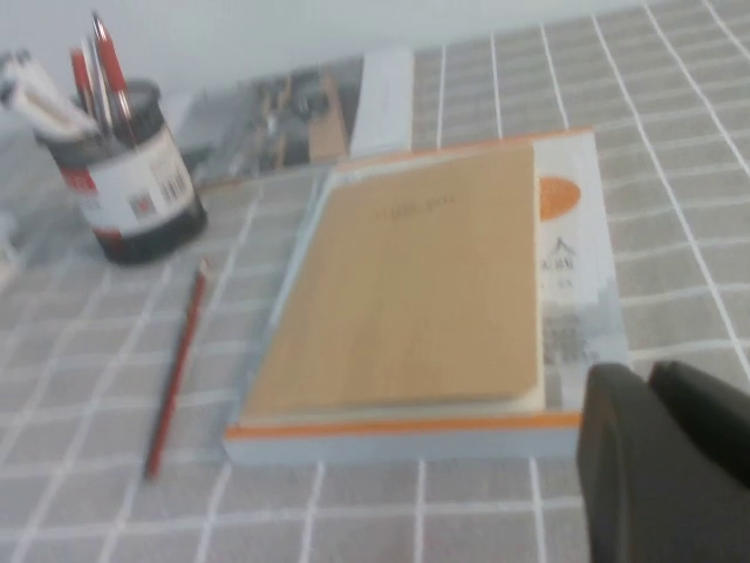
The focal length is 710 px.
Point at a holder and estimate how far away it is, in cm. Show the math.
Position in the image: (135, 187)
Edge pixels: (79, 207), (177, 151)
Size in pixels = sqrt((177 - 79)^2 + (207 - 151)^2) = 113 px
Physical size ≈ 7.9 cm
Depth = focal length * physical size / size in pixels = 710 * 7.9 / 113 = 49.6 cm
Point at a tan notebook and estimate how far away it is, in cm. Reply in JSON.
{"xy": [410, 287], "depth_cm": 36.9}
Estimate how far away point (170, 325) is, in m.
0.451
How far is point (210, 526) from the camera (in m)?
0.318
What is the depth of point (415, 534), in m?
0.287
